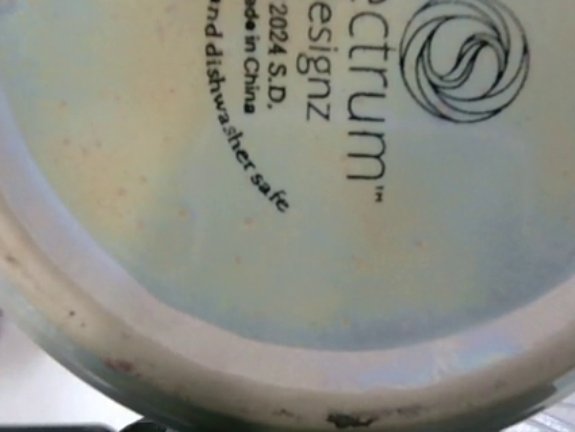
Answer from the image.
| the spot at pixel [135, 327] distance from lens (m) | 0.063 |
| the spot at pixel [202, 206] to the spot at pixel [330, 327] straight line (m) | 0.022 |
| range the spot at pixel [111, 381] to the spot at pixel [520, 163] (m) | 0.057 |
| the spot at pixel [547, 205] observed depth (m) | 0.066 |
| the spot at pixel [520, 163] z distance from camera (m) | 0.067 |
